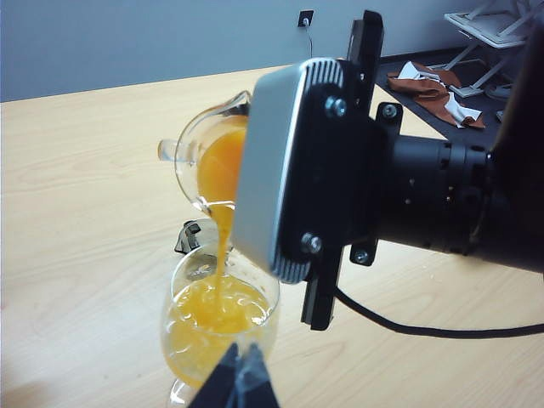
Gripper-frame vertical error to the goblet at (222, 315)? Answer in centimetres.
down 10 cm
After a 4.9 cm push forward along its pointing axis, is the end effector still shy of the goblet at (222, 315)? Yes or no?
yes
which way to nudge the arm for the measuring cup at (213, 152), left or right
left
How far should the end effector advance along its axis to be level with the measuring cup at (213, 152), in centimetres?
13 cm
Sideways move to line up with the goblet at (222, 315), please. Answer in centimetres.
left 3 cm
